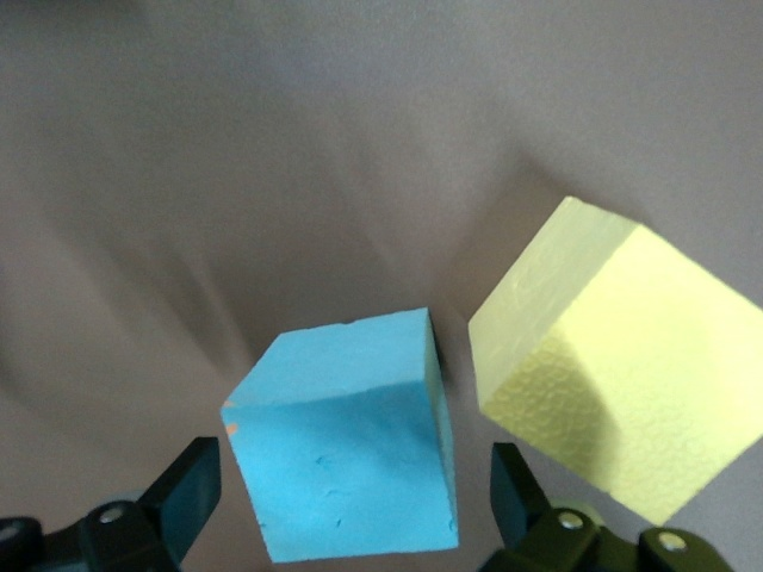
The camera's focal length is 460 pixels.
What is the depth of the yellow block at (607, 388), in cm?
11.1
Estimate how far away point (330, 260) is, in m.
0.18
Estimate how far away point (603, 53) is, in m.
0.15
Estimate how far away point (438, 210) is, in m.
0.17
